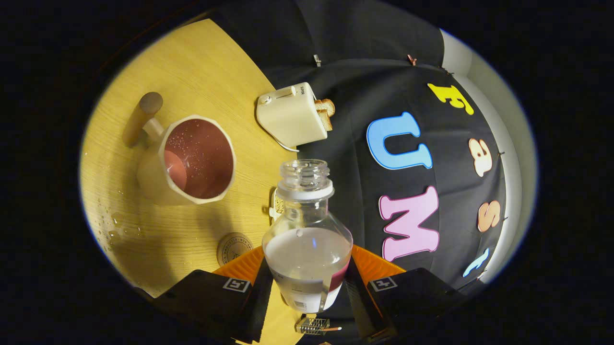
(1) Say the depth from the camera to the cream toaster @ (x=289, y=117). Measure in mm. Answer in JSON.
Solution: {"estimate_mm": 362}
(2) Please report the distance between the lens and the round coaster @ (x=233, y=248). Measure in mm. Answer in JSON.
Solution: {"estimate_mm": 215}
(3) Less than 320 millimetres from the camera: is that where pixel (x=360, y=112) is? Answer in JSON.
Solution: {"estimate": false}
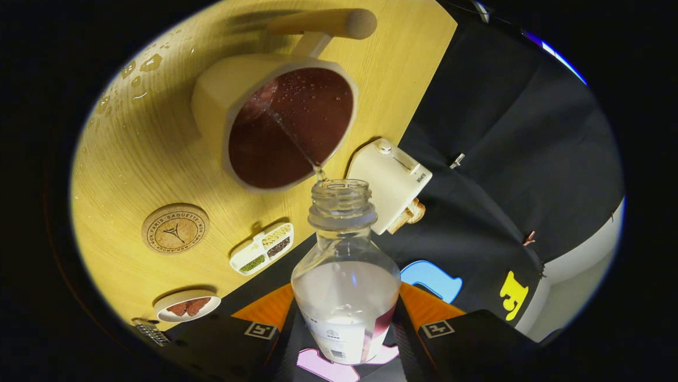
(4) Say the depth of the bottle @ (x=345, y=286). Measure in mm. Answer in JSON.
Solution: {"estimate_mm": 83}
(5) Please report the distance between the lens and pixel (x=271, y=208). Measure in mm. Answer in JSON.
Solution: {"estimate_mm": 313}
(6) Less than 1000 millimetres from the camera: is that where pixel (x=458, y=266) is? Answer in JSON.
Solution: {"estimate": true}
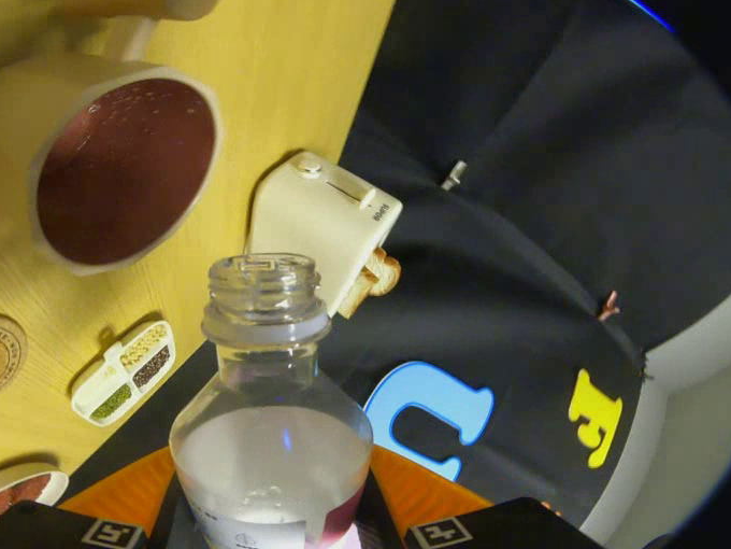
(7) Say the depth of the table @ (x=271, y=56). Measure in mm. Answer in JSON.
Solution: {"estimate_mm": 270}
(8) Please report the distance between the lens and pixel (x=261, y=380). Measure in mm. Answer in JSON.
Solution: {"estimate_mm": 88}
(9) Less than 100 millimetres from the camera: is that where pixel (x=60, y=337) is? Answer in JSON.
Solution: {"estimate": false}
